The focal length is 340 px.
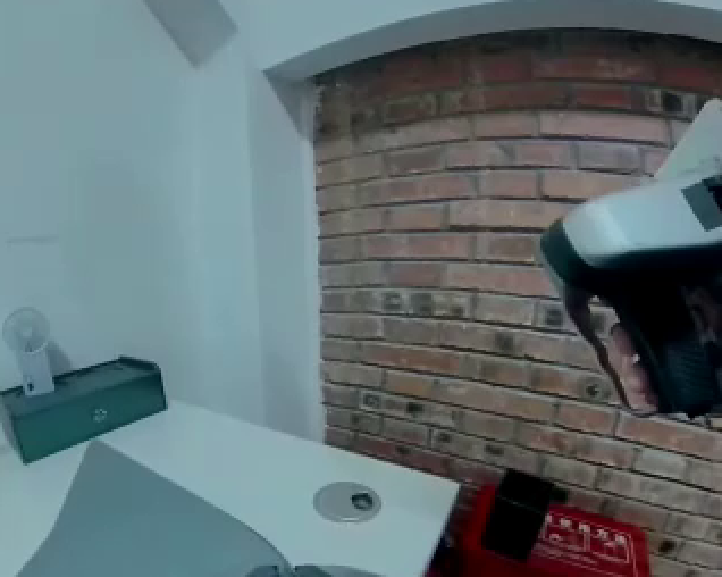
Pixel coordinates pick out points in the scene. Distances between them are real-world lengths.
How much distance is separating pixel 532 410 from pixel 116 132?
92.6 cm

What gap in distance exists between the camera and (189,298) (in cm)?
66.2

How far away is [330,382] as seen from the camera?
2.671 ft

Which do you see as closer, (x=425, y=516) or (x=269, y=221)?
(x=425, y=516)

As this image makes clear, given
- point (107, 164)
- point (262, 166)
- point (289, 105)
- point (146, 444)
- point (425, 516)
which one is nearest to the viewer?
point (425, 516)

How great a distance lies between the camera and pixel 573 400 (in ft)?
1.963

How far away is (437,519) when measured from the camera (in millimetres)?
262

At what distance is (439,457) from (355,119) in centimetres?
76.0

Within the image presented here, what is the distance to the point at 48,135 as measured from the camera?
0.423m

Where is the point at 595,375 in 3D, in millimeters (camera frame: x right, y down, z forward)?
(434, 130, 583)

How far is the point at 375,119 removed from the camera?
75.7 centimetres

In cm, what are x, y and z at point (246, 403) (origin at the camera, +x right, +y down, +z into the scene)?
(-24.3, 24.0, 67.6)

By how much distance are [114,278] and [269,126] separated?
434mm

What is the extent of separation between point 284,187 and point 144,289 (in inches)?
14.15

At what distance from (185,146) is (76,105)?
0.233 metres

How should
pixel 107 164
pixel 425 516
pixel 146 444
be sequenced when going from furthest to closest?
pixel 107 164 > pixel 146 444 > pixel 425 516

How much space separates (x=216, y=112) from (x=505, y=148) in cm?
55.2

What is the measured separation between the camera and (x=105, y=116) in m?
0.516

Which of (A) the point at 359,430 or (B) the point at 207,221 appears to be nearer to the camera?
(B) the point at 207,221

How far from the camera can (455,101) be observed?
0.688m

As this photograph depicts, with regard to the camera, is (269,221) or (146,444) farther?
(269,221)

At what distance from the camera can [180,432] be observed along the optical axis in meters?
0.391

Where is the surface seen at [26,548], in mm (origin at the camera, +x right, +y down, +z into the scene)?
(-276, 199, 140)
